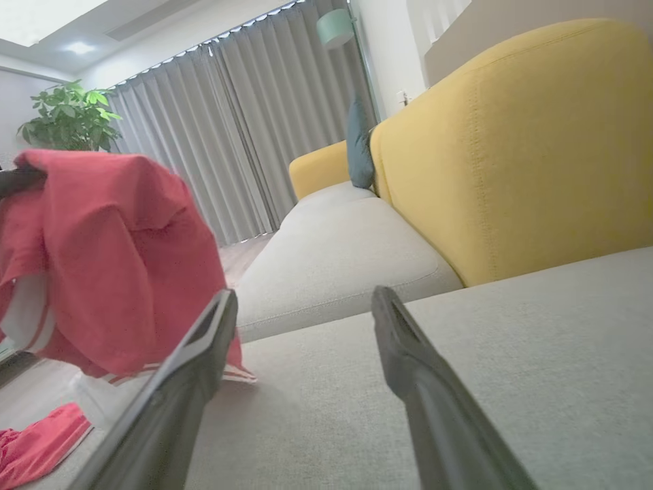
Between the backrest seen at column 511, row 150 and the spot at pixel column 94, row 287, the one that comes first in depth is the spot at pixel column 94, row 287.
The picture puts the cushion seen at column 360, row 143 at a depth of 72 in.
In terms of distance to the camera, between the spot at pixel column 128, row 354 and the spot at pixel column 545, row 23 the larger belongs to the spot at pixel column 545, row 23.
